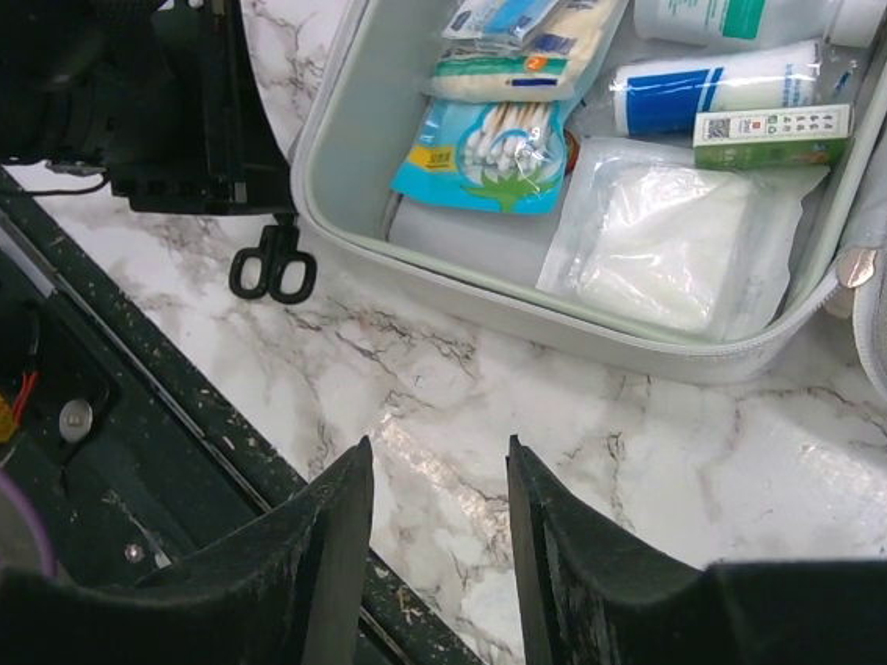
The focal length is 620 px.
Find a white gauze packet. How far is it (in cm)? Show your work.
Location: (667, 243)
Endpoints: (569, 192), (788, 264)
Apparent span = sqrt((788 - 569)**2 + (264 - 192)**2) = 231 px
Physical span ~ 10.5 cm
Depth = focal length * physical span / apparent span = 620 * 10.5 / 231 = 28.2 cm
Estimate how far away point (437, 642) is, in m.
0.308
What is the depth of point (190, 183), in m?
0.283
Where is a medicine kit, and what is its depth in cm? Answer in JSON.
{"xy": [872, 235], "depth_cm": 18.7}
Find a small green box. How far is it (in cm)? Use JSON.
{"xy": [798, 136], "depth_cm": 23.9}
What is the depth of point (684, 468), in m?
0.279
